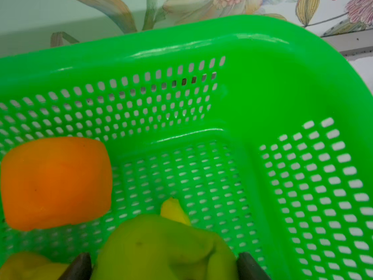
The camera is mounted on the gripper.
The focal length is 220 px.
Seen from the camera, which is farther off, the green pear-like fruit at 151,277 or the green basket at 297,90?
Probably the green basket.
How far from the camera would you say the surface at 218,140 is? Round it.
Approximately 0.22 m.
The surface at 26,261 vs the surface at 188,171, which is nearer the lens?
Closer: the surface at 26,261
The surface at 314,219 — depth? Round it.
Close to 0.17 m.
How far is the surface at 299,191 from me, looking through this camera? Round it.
Its depth is about 0.17 m.
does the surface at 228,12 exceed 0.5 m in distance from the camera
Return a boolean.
false
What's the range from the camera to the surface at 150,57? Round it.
Depth: 0.13 m.
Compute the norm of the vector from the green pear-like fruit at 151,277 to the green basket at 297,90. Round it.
Roughly 0.13 m in a straight line.
